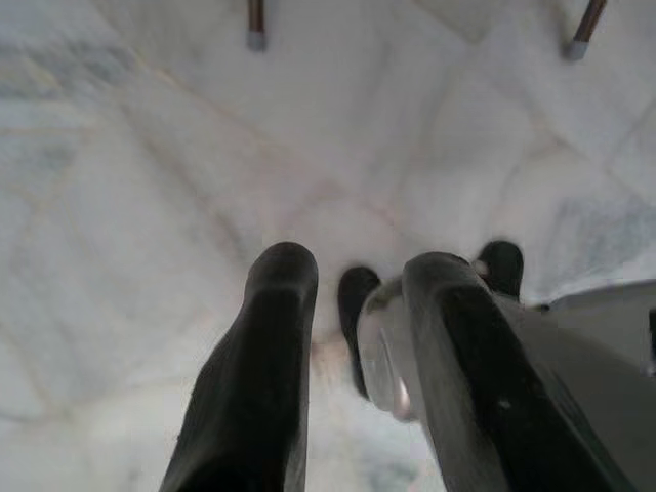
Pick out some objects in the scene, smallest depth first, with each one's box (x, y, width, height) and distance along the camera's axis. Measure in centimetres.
- black shoe: [337, 266, 43, 133]; 57.9 cm
- black shoe: [477, 241, 47, 59]; 59.6 cm

